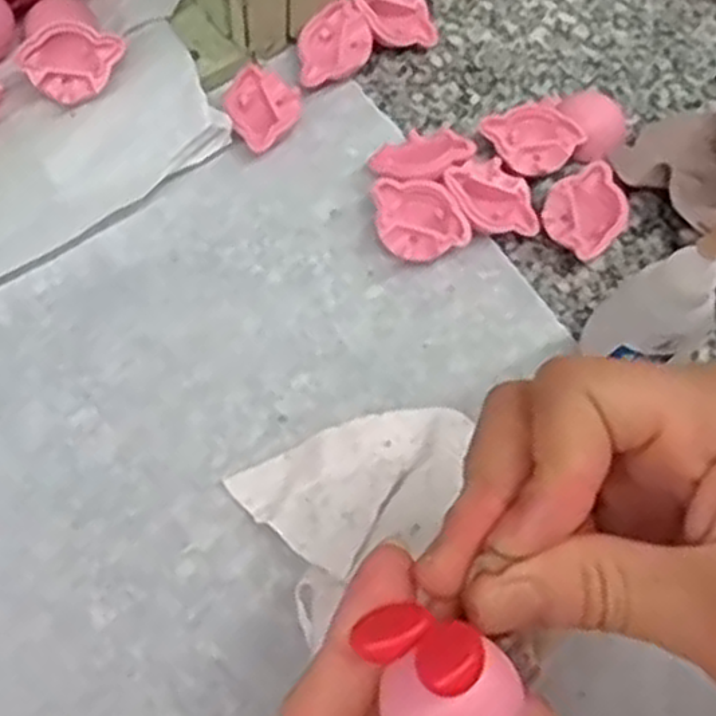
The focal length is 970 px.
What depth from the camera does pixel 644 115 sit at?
1.278ft

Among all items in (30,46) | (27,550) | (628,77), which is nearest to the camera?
(27,550)

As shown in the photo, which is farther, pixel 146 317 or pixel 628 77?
pixel 628 77

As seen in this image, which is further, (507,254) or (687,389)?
(507,254)

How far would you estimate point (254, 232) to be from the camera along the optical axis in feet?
1.164

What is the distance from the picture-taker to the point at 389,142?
0.372m

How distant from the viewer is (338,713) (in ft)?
0.706

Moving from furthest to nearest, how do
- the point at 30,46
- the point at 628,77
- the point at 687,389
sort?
the point at 628,77
the point at 30,46
the point at 687,389

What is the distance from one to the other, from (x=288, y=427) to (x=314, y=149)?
11.3 cm

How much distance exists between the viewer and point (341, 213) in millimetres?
361

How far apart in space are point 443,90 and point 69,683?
0.257 metres

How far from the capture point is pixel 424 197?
0.347 m

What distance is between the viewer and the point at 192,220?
35.4 centimetres

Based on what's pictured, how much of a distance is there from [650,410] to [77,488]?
18.8 centimetres

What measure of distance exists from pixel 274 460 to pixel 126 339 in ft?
0.221

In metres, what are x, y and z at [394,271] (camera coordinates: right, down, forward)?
(0.013, -0.032, 0.353)

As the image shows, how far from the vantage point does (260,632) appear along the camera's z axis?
0.990 feet

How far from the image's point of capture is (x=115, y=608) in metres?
0.300

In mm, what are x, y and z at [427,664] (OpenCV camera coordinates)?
(13, 60, 194)

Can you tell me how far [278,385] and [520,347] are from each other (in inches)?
3.41

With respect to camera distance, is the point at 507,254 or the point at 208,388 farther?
the point at 507,254

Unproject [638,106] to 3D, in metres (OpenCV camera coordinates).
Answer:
(0.111, -0.101, 0.391)

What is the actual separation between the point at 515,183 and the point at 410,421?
10.0 cm
